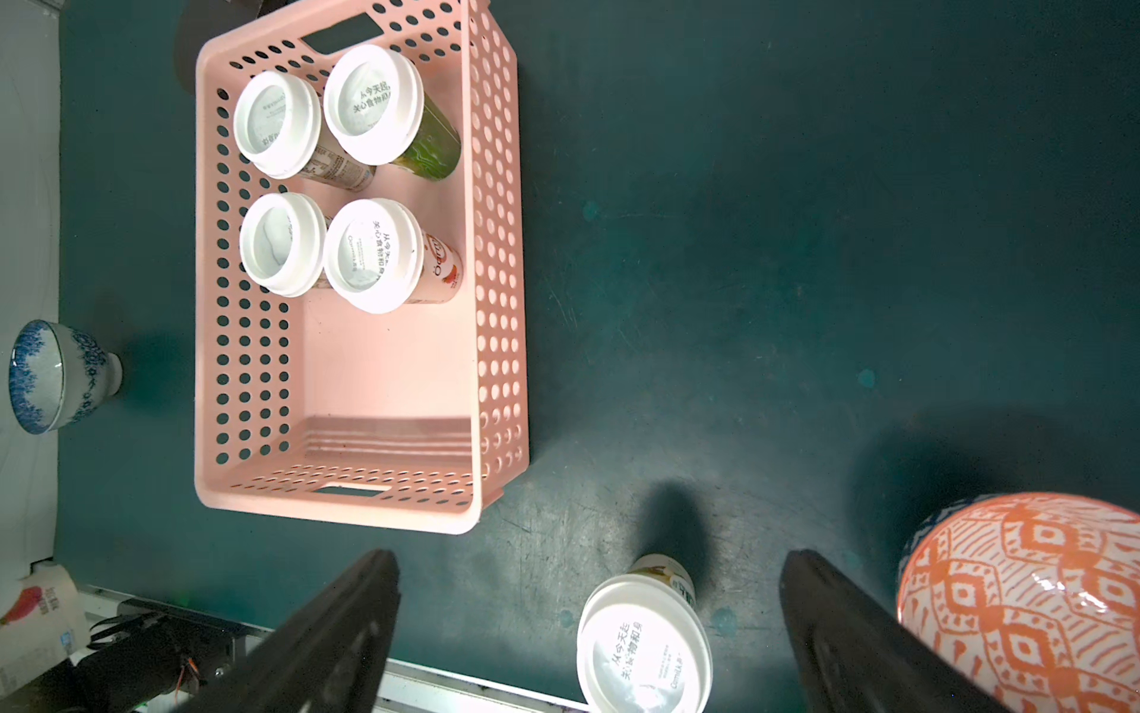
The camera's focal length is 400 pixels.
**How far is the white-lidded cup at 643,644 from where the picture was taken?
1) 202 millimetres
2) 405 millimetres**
1

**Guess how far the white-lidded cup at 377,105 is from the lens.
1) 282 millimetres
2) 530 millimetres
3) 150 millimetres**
1

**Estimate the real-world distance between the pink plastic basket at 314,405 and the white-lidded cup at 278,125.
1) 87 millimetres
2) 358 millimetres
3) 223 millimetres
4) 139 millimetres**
3

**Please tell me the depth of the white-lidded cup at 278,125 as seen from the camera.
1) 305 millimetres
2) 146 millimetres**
1

